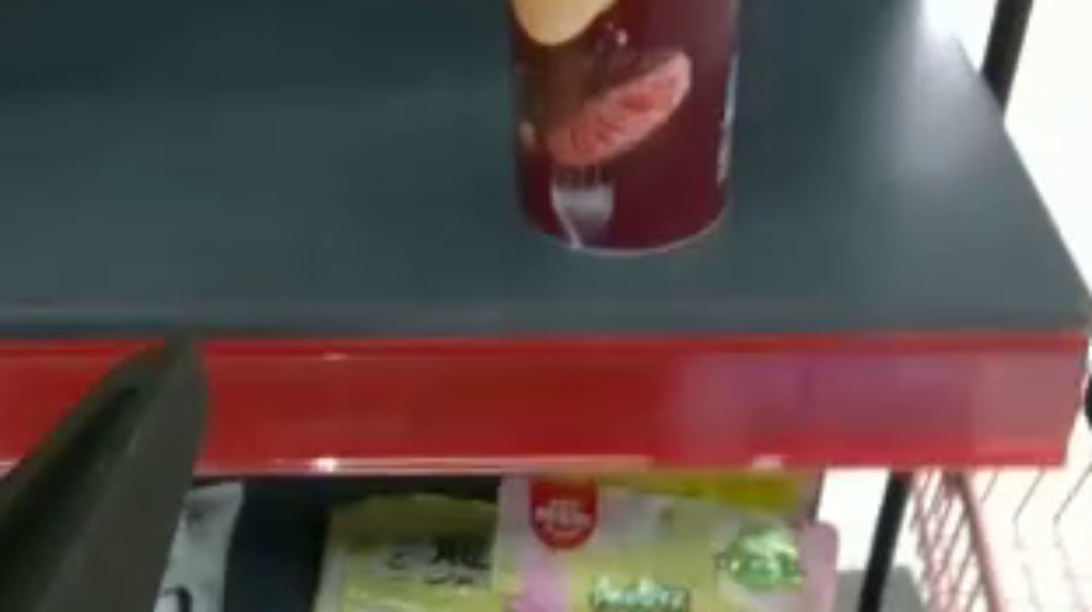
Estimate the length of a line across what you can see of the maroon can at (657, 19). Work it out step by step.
Actual size ≈ 5.9 cm
Opposite edges: (512, 19), (736, 19)
Size in the image = 736 − 512 = 224 px
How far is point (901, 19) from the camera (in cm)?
44.6
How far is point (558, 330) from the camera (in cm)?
31.9
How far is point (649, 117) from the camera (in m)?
0.305
